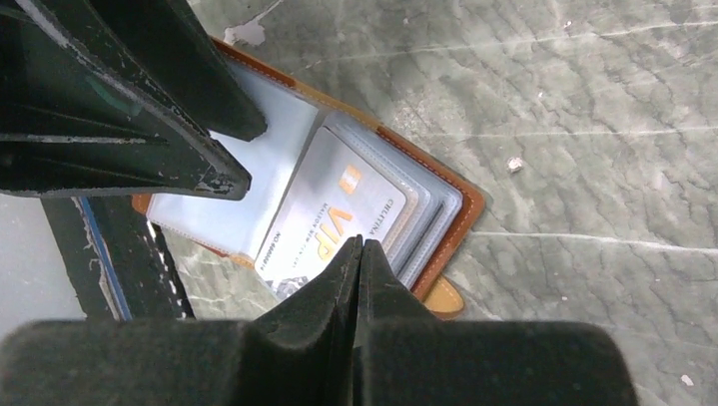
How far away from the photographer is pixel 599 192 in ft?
0.506

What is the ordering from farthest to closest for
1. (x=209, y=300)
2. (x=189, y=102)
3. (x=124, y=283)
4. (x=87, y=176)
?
(x=124, y=283) → (x=209, y=300) → (x=189, y=102) → (x=87, y=176)

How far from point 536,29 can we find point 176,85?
0.468 ft

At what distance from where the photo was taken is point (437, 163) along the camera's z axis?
7.18 inches

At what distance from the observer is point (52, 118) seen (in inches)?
5.53

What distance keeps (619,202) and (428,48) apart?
3.73 inches

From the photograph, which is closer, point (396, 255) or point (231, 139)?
point (396, 255)

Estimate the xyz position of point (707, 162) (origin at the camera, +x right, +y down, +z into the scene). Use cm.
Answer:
(11.5, -1.3, 13.6)

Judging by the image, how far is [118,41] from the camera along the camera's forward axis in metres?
0.131

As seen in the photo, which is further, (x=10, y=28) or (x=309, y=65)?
(x=309, y=65)

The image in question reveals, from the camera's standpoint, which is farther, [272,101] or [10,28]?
[272,101]

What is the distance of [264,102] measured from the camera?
19.9 centimetres

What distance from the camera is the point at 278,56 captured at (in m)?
0.217

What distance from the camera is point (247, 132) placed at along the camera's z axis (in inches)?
7.67

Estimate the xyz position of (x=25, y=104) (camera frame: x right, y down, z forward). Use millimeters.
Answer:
(-104, -31, 139)

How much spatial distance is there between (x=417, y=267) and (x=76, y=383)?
159 mm

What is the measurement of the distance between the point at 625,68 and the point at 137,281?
0.316 metres

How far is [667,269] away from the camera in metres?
0.147

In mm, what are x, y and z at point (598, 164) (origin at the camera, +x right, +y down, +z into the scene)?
(87, -14, 153)

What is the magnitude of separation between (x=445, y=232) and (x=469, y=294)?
31mm

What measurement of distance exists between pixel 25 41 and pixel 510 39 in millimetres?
157

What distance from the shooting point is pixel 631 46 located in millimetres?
141

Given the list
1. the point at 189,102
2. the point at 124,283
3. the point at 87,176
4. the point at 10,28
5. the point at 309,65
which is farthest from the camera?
the point at 124,283
